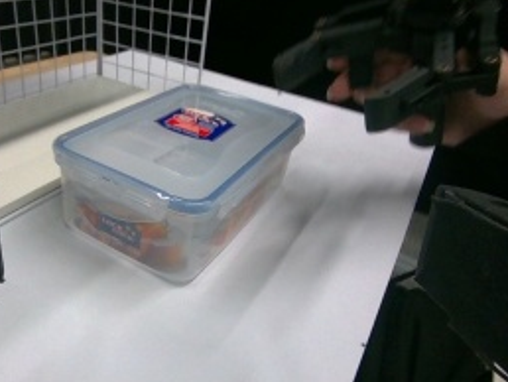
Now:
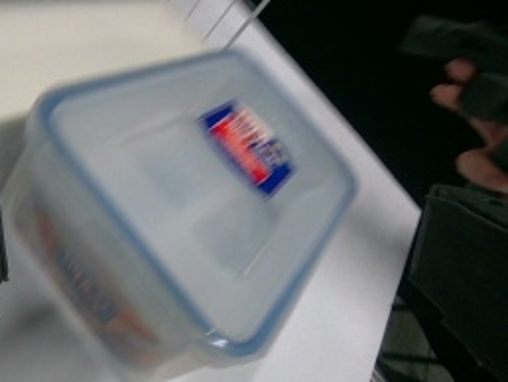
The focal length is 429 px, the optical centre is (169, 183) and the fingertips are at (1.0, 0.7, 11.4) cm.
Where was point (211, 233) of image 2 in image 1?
[173, 163]
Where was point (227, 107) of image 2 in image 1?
[175, 112]
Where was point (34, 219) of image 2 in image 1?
[80, 210]
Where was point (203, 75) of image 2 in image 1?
[160, 103]
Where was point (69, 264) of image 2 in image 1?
[107, 224]
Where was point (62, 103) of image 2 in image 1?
[70, 139]
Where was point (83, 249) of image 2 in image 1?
[104, 202]
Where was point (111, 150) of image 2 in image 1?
[103, 147]
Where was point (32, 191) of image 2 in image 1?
[73, 192]
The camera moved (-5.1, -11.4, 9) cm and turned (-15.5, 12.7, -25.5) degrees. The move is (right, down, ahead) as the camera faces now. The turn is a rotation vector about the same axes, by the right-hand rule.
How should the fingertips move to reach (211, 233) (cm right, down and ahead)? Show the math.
Match in image 1: (173, 163)
Lens distortion: small
With the camera's turn undone = (173, 163) rotated by (15.5, -12.7, 25.5) degrees = (113, 26)
Parallax in y = 26 - 233 = -207 px
Pixels from centre = 26 - 183 = -157 px
Depth = (focal length * move down - pixels from centre * move ahead) / parallax = (429 * (-11.4) - (-157) * 9) / (-207) = (-4890.6 - (-1413)) / (-207) = -3477.6 / (-207) = 16.8 cm
Right of the camera = (x - centre x) * depth / focal length = (211 - 169) * 16.8 / 429 = 1.6 cm
Down from the camera = (y - centre y) * depth / focal length = (233 - 183) * 16.8 / 429 = 2.0 cm
From the fingertips = (right, down, depth) - fingertips = (1.6, 2.0, 16.8) - (1.0, 0.7, 11.4) = (0.6, 1.3, 5.4) cm
If I closed now, would that point be between the fingertips? no
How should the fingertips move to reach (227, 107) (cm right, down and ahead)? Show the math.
Match in image 1: (175, 112)
Lens distortion: small
With the camera's turn undone = (175, 112) rotated by (15.5, -12.7, 25.5) degrees = (139, -26)
Parallax in y = -26 - 107 = -133 px
Pixels from centre = -26 - 183 = -209 px
Depth = (focal length * move down - pixels from centre * move ahead) / parallax = (429 * (-11.4) - (-209) * 9) / (-133) = (-4890.6 - (-1881)) / (-133) = -3009.6 / (-133) = 22.6 cm
Right of the camera = (x - centre x) * depth / focal length = (227 - 169) * 22.6 / 429 = 3.1 cm
Down from the camera = (y - centre y) * depth / focal length = (107 - 183) * 22.6 / 429 = -4.0 cm
From the fingertips = (right, down, depth) - fingertips = (3.1, -4.0, 22.6) - (1.0, 0.7, 11.4) = (2.1, -4.7, 11.2) cm
If I closed now, would that point be between the fingertips? no
